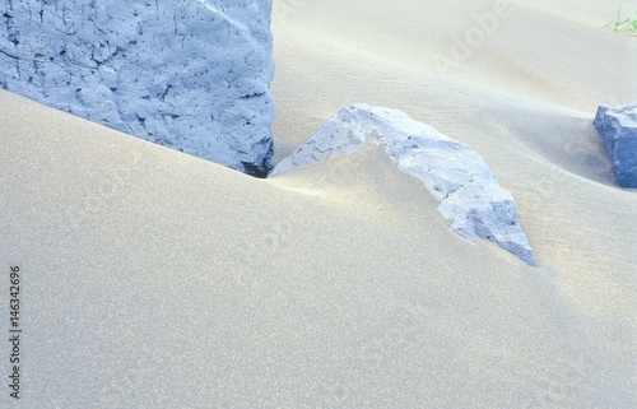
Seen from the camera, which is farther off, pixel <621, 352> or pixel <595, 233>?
Pixel <595, 233>.
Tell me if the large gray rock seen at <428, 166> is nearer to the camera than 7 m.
Yes.
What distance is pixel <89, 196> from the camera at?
Approx. 2.80 m.
